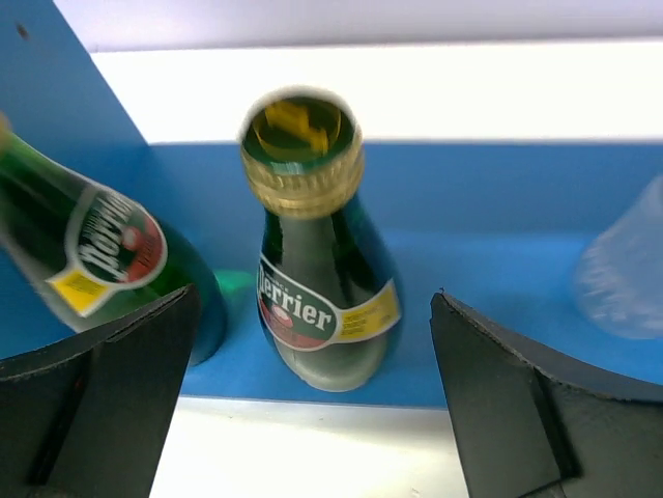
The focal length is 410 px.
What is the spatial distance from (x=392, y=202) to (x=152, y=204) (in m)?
0.189

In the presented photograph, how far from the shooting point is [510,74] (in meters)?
0.363

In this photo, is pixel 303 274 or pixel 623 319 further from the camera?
pixel 623 319

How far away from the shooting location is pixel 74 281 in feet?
0.502

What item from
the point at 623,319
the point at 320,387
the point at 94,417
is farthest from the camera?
the point at 623,319

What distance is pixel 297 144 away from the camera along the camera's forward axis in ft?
0.302

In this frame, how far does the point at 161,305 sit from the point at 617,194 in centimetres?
32.4

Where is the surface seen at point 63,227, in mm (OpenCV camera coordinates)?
(-94, -8, 142)

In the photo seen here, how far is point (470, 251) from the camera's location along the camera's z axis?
28.3cm

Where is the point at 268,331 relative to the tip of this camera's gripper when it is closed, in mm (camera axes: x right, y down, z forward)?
(-19, 15, 18)

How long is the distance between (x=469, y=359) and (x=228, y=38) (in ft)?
1.368

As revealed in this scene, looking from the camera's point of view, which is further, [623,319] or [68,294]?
[623,319]

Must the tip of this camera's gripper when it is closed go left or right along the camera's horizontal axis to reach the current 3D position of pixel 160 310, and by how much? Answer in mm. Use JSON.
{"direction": "left", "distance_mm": 44}

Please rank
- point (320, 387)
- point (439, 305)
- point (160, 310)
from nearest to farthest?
1. point (160, 310)
2. point (439, 305)
3. point (320, 387)

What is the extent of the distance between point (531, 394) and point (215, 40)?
447 millimetres

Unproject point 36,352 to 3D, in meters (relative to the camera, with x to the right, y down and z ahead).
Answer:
(-0.064, 0.022, 0.088)

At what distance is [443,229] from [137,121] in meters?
0.288

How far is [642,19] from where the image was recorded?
374 mm

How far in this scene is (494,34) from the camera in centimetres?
39.3

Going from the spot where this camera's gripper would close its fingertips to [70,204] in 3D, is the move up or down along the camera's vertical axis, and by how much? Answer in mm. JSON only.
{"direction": "up", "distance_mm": 34}

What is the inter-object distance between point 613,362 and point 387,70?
0.295 metres

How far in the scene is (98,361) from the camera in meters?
0.086

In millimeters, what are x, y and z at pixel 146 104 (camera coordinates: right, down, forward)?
(-172, -138, 378)

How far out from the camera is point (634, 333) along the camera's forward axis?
0.240m

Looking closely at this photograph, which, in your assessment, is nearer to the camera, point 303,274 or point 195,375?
point 303,274

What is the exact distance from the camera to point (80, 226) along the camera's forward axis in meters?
0.146

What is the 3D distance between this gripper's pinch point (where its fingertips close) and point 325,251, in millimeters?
35
